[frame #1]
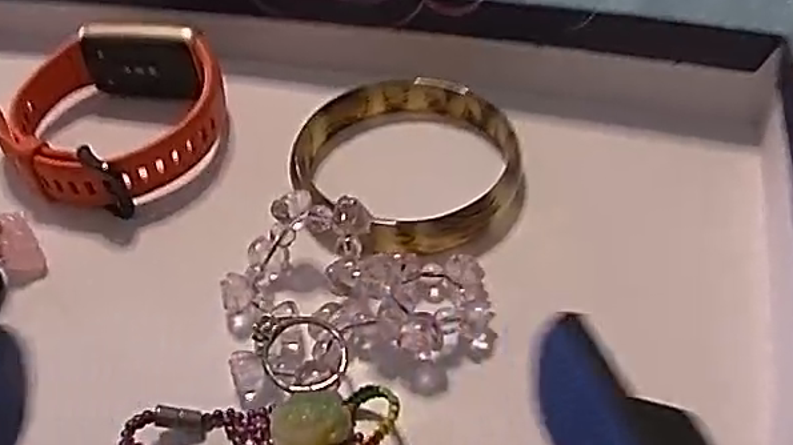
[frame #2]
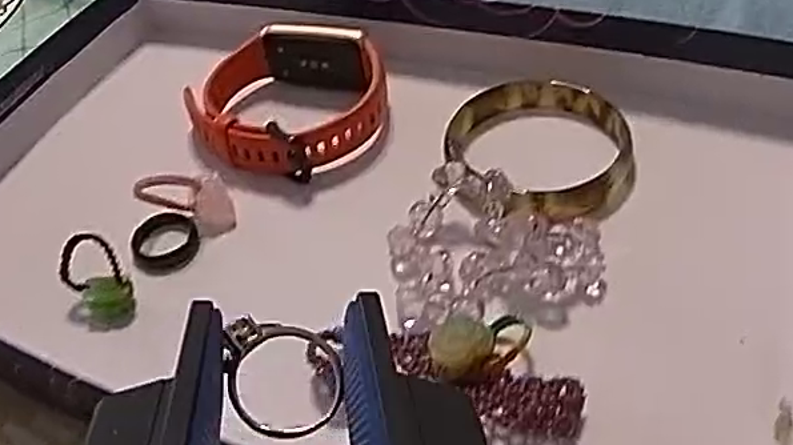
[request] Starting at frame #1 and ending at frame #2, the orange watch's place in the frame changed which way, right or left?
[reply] right
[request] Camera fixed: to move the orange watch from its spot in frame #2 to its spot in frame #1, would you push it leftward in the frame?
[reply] yes
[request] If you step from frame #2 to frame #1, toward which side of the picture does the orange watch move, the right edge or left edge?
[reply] left edge
